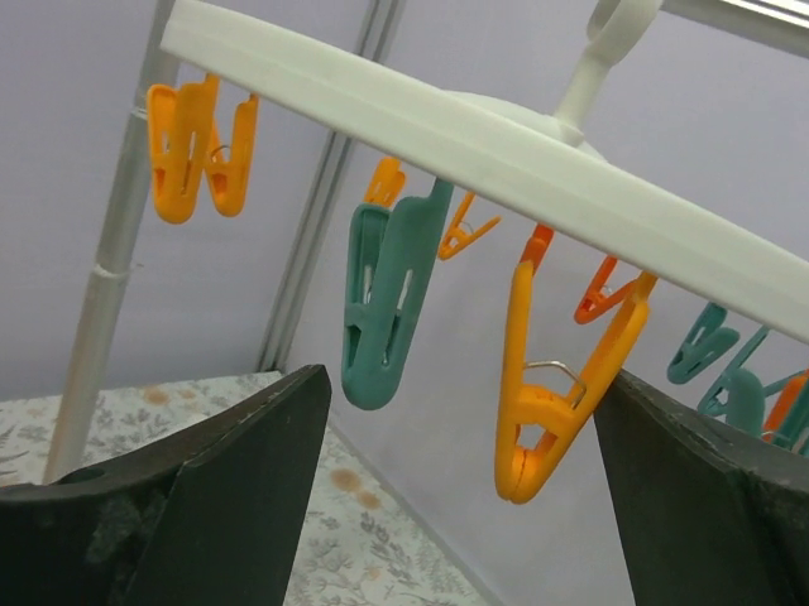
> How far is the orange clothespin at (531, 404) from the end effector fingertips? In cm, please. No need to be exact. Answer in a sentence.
The fingertips are 3 cm from the orange clothespin at (531, 404).
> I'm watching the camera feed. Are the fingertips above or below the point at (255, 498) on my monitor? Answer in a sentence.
In the image, the fingertips are above the point at (255, 498).
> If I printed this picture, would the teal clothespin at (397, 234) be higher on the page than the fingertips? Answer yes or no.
Yes.
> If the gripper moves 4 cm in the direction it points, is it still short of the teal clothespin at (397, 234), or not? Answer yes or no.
no
